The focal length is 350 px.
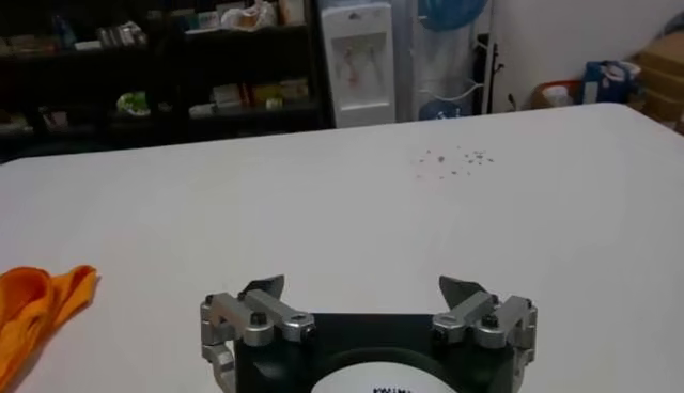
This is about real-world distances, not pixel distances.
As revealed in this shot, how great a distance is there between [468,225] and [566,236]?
97mm

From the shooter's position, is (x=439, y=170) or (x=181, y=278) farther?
(x=439, y=170)

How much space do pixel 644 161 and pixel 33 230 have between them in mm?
840

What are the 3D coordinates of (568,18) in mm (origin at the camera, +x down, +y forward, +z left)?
(-930, 1800, -1153)

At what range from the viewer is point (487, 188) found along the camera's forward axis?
0.446 meters

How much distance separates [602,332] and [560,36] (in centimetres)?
207.5

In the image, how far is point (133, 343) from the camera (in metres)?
0.315

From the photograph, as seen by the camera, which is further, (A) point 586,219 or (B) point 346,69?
(B) point 346,69

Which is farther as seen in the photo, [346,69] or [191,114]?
[191,114]

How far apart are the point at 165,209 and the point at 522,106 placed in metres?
2.088

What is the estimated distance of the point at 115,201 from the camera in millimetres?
536

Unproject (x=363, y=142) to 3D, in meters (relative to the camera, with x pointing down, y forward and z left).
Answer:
(-0.094, 0.598, -0.030)

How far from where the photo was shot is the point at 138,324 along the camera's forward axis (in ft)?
1.092

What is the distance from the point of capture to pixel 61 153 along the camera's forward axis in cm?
110.7

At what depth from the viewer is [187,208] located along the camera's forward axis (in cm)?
49.4

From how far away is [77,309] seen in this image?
0.358 metres

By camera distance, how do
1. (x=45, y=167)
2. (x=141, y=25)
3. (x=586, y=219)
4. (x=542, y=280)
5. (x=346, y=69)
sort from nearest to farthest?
1. (x=542, y=280)
2. (x=586, y=219)
3. (x=45, y=167)
4. (x=141, y=25)
5. (x=346, y=69)

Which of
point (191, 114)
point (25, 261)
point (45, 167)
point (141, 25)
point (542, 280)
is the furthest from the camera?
point (191, 114)

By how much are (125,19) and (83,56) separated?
0.927ft

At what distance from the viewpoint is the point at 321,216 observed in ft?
1.446

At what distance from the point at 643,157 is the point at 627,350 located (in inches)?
12.58

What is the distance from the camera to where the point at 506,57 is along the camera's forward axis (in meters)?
1.906

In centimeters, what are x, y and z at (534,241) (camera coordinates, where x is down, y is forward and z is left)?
(4.5, 36.0, -19.5)
